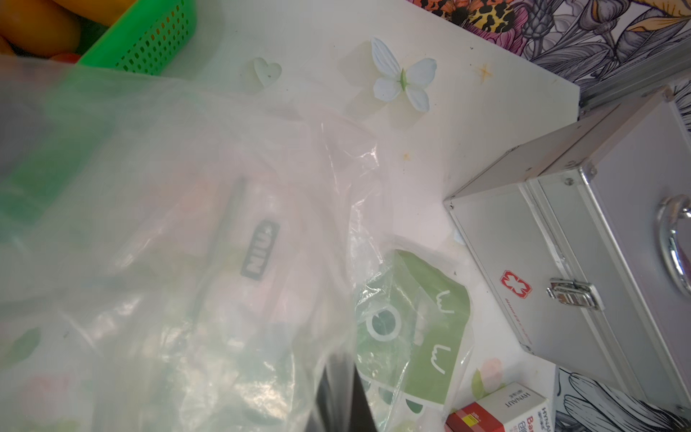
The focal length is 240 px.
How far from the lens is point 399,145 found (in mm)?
342

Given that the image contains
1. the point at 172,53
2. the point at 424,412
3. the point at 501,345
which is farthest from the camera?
the point at 501,345

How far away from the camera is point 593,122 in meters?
0.26

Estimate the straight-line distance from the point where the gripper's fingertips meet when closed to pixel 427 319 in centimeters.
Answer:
23.3

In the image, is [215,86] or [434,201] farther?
[434,201]

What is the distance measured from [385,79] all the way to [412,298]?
0.28m

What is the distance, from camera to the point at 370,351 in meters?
0.29

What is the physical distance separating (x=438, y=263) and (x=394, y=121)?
19.8cm

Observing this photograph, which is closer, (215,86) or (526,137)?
(215,86)

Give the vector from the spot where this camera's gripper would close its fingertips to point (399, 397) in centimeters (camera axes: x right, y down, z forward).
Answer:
(7.1, 13.9, 19.0)

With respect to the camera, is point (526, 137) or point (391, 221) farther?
point (526, 137)

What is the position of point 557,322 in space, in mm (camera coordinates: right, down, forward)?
(256, 105, 282)

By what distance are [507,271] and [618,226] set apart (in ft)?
0.41

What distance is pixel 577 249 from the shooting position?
227mm

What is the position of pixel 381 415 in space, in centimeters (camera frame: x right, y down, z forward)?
(5.1, 21.2, 29.0)

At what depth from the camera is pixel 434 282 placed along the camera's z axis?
0.30 metres

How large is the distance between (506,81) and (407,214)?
27.5 cm

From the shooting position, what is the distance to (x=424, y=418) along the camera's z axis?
30.3cm

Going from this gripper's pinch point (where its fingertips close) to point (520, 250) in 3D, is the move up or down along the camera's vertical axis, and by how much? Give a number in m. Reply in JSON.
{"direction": "up", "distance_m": 0.024}

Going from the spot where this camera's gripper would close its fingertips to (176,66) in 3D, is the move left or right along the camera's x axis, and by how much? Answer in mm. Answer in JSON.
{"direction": "left", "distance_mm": 187}

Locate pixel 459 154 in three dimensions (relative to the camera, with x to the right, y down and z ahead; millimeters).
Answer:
(181, -100, 364)

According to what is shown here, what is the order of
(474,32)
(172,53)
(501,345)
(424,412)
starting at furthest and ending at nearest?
1. (474,32)
2. (501,345)
3. (424,412)
4. (172,53)

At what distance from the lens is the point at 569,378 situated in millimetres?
419

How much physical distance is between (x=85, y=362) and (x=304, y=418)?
8.97 inches

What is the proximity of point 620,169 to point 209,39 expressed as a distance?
17.06 inches

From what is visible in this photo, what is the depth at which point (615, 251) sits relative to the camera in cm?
20.4

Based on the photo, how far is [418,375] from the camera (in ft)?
0.93
